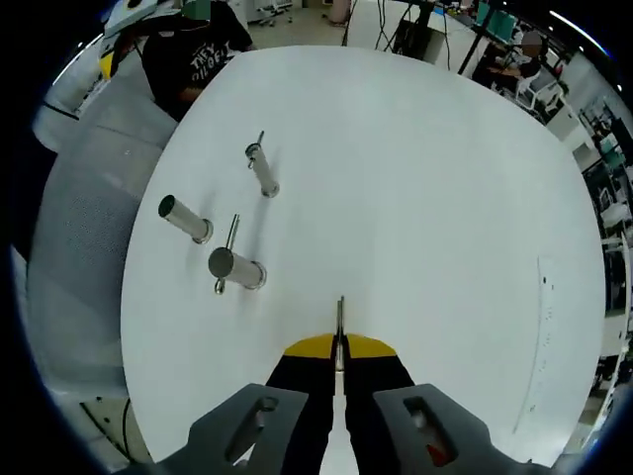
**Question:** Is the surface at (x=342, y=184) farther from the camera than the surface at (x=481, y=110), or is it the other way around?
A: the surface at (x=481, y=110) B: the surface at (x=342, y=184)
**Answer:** A

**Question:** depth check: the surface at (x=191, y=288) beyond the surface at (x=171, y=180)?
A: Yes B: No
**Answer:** B

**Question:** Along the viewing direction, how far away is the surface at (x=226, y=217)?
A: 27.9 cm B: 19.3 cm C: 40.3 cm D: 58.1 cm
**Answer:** B

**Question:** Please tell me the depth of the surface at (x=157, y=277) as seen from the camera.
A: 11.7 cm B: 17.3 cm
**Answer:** B

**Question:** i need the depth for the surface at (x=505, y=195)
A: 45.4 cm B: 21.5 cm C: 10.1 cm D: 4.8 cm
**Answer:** B

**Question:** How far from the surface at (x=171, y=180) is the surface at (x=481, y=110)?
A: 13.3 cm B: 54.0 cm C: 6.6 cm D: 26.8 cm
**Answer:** B

